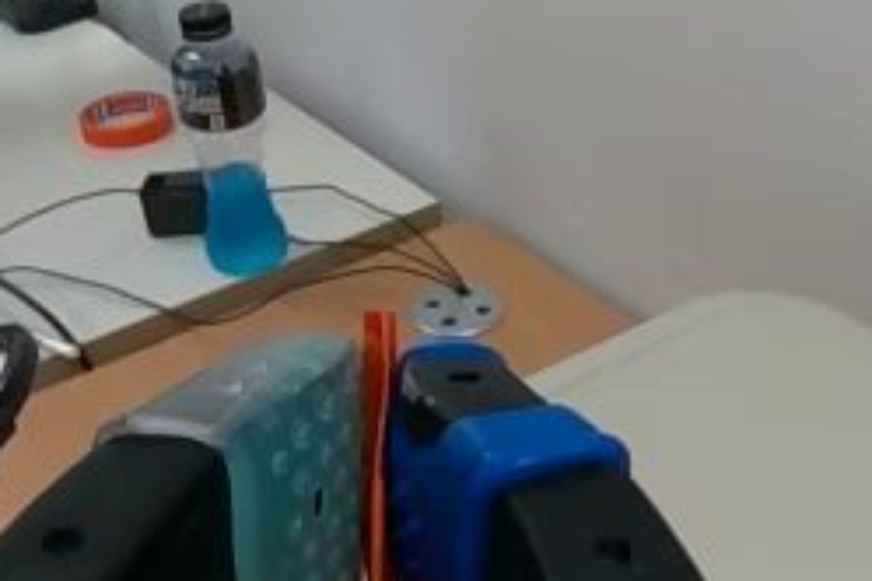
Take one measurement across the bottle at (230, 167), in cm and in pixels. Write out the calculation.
Physical span ≈ 23.1 cm
Edge pixels: (206, 5), (247, 275)
Span in pixels = √((247 - 206)² + (275 - 5)²) = 273 px
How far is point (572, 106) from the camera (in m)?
1.045
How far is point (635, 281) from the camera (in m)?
1.077
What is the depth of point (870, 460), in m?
0.609
